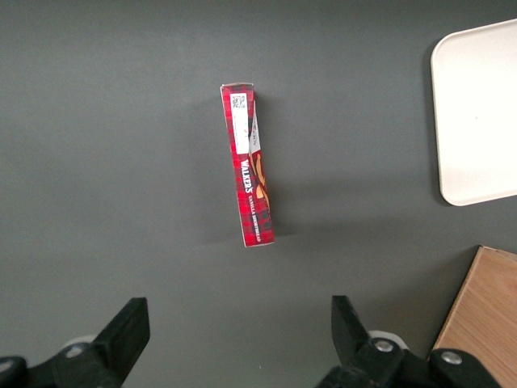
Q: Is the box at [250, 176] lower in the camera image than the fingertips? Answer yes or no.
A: No
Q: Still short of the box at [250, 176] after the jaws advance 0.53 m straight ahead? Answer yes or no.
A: No
